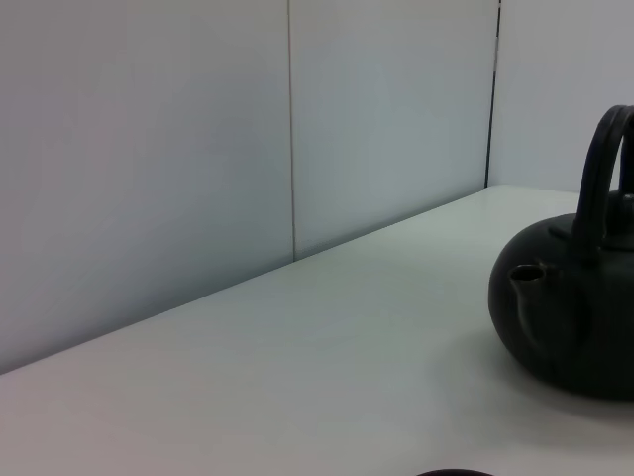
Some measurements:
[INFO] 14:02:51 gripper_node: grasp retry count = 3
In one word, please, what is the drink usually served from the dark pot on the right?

Tea

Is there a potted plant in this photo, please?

No, there is no potted plant in view.

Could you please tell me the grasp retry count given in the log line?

3 retries

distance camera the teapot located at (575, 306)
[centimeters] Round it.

30 centimeters

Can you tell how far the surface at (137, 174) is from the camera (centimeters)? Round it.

46 centimeters

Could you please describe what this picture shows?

A black teapot with an upright handle sits on a white surface in front of pale panels, partly cut off by the right edge of the photo.

